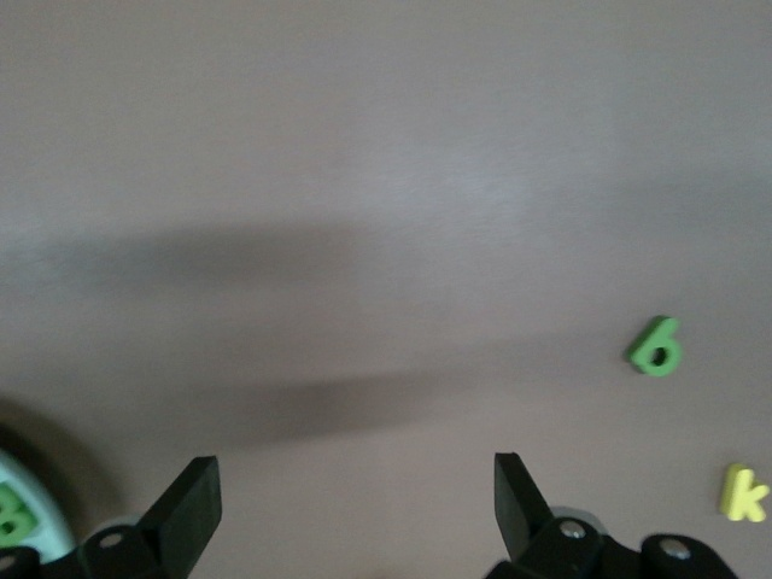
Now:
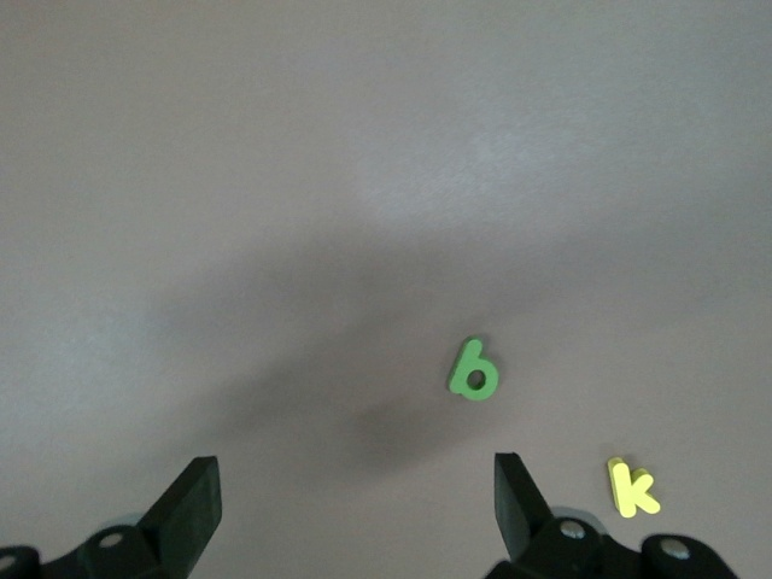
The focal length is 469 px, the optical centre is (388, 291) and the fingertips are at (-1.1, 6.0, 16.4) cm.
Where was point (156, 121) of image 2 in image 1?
out of view
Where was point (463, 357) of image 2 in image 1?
[654, 333]
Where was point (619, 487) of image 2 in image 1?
[736, 492]
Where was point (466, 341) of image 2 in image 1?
[659, 319]
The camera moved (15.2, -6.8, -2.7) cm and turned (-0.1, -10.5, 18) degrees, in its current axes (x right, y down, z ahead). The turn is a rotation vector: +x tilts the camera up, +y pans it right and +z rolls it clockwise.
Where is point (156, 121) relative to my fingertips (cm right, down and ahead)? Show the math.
In image 1: out of view, so can't triangulate
Depth ≈ 25.1 cm
Right of the camera ≈ -12.6 cm
Down from the camera ≈ -9.2 cm
From the fingertips = (right, down, depth) - fingertips = (-12.6, -9.2, 25.1) - (-1.1, 6.0, 16.4) = (-11.5, -15.2, 8.7) cm
Between the fingers? no
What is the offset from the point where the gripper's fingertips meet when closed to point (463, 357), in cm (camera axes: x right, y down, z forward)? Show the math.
In image 1: (654, 333)
Lens distortion: small
Corrected for the turn = (654, 333) rotated by (0.1, 10.5, -18) degrees = (781, 227)
Disparity in x = 781 - 463 = 318 px
Pixels from centre = 781 - 388 = 393 px
Depth = (focal length × move right - pixels from centre × move ahead) / disparity = (469 × 15.2 - 393 × (-2.7)) / 318 = (7128.8 - (-1061.1)) / 318 = 8189.9 / 318 = 25.8 cm
Right of the camera = (x - centre x) × depth / focal length = (463 - 388) × 25.8 / 469 = 4.1 cm
Down from the camera = (y - centre y) × depth / focal length = (357 - 291) × 25.8 / 469 = 3.6 cm
From the fingertips = (right, down, depth) - fingertips = (4.1, 3.6, 25.8) - (-1.1, 6.0, 16.4) = (5.2, -2.4, 9.4) cm
Between the fingers? no
